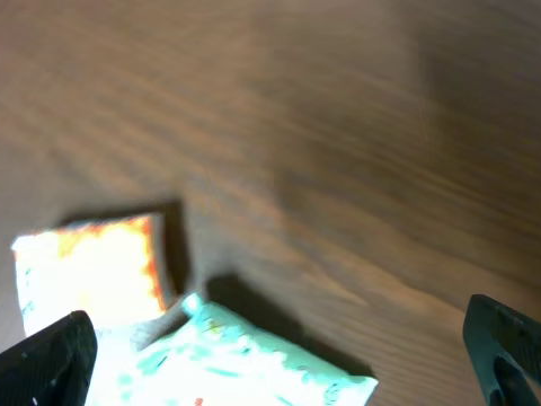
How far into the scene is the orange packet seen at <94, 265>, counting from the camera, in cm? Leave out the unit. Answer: 18.2
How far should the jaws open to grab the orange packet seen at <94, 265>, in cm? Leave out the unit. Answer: 7.2
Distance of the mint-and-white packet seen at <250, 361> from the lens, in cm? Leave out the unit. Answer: 18.6
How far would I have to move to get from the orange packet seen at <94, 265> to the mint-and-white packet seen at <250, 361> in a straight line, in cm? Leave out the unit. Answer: 9.2
